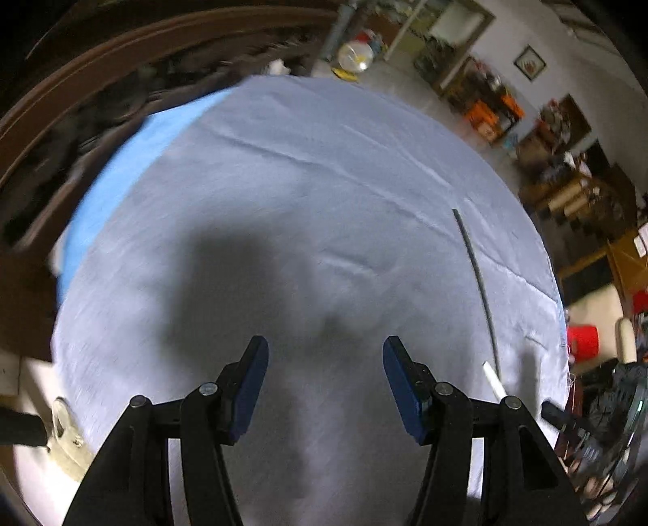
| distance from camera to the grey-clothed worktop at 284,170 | 254 mm |
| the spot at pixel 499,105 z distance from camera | 2276 mm |
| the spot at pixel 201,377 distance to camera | 154 mm |
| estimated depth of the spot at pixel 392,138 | 373 mm |
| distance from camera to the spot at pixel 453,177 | 406 mm |
